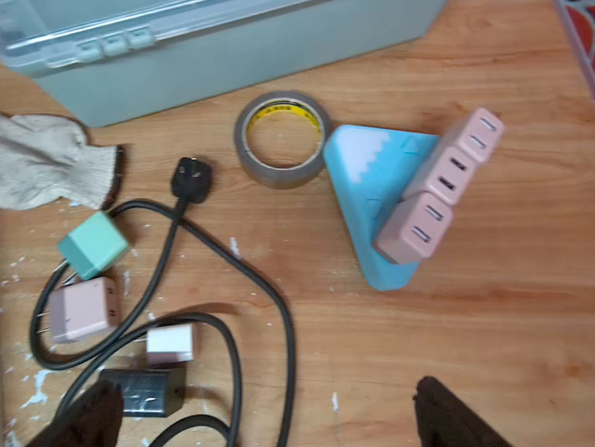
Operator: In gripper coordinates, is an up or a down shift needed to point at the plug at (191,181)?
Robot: down
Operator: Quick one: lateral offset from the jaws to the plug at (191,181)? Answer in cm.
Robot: 7 left
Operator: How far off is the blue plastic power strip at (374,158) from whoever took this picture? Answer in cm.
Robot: 28
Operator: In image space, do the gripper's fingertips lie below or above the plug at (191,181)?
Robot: below
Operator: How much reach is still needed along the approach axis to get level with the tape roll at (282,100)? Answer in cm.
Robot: 29
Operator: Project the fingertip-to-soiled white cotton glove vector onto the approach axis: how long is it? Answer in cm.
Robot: 24
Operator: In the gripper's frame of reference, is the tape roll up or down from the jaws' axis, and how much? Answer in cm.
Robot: 4 up
